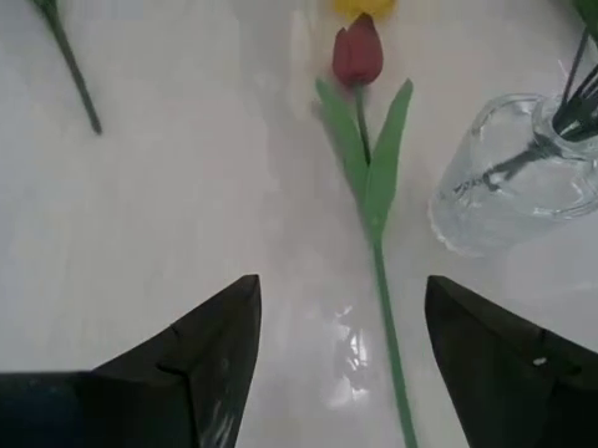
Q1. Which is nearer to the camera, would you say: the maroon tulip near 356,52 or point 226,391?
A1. point 226,391

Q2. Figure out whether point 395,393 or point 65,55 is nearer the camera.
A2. point 395,393

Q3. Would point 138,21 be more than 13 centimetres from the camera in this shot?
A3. yep

